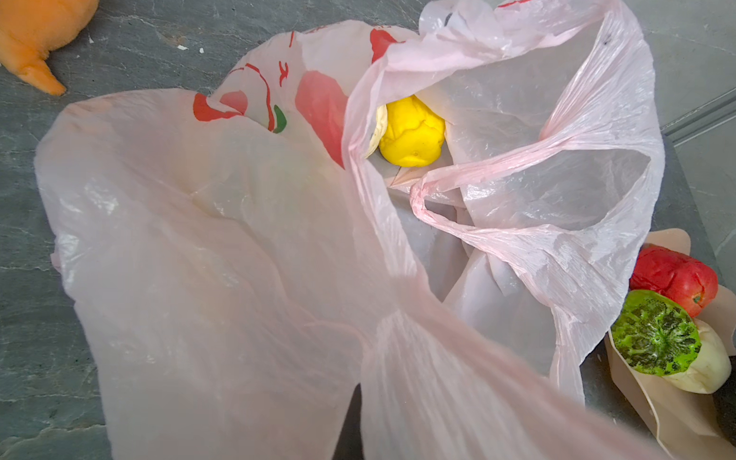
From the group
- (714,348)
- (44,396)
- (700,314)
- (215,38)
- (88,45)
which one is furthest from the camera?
(700,314)

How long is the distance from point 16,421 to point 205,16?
0.969 ft

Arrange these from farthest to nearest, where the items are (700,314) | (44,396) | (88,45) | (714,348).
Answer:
(700,314) → (714,348) → (88,45) → (44,396)

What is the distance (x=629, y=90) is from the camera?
16.4cm

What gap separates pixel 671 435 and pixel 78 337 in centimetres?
49.6

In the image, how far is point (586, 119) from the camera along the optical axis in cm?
17.1

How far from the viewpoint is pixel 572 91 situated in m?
0.17

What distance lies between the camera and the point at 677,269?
0.33 m

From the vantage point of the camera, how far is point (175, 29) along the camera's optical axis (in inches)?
10.64

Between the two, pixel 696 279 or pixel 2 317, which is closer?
pixel 2 317

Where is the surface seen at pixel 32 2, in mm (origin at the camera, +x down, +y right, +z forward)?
(-132, -208, 200)

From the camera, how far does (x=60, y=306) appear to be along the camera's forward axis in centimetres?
18.4

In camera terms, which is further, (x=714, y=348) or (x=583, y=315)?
(x=714, y=348)

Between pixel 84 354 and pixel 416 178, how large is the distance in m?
0.26

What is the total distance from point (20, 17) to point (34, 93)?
0.04 m

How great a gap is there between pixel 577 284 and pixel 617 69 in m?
0.12

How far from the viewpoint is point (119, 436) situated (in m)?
0.17

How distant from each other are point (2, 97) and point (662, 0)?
2.522 feet

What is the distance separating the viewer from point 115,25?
251 mm

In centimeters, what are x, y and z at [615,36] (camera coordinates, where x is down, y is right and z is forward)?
(-8.9, 12.2, 15.2)

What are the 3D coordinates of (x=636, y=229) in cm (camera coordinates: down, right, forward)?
(-0.1, 16.3, 18.9)

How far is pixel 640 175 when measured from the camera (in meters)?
0.19

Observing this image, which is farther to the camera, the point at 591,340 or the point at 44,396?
the point at 591,340
